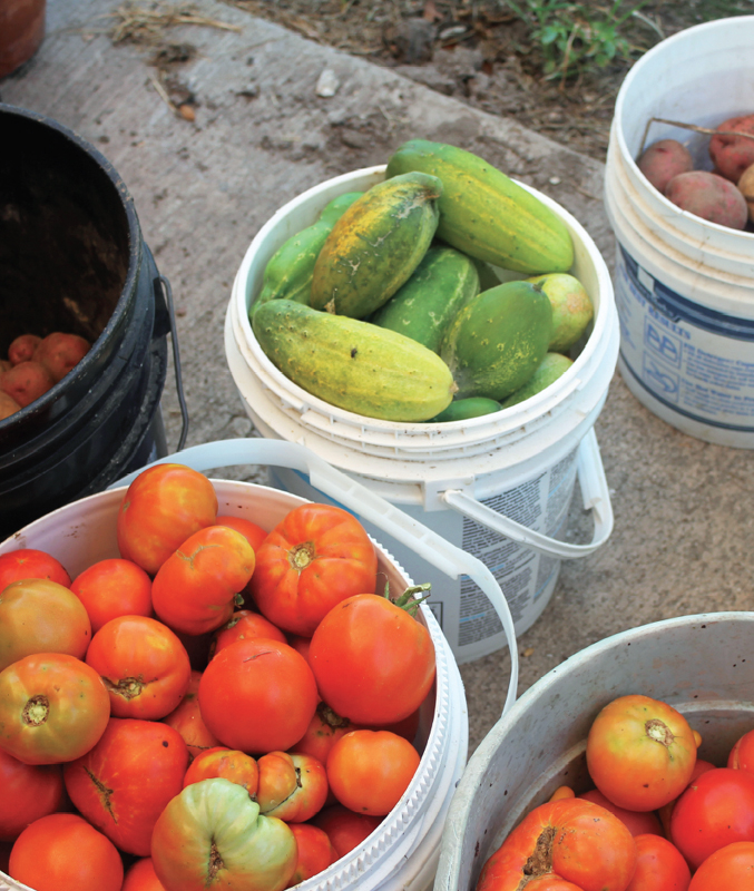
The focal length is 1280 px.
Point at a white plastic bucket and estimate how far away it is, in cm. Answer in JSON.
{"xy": [452, 460], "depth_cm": 94.7}
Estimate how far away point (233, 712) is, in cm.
78.1
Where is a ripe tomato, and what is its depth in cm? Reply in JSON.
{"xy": [372, 661], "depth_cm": 78.7}
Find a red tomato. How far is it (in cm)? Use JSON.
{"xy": [312, 566], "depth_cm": 84.1}
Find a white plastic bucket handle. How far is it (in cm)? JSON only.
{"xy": [360, 506], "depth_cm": 93.5}
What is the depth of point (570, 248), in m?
1.079
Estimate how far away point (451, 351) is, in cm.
101.3
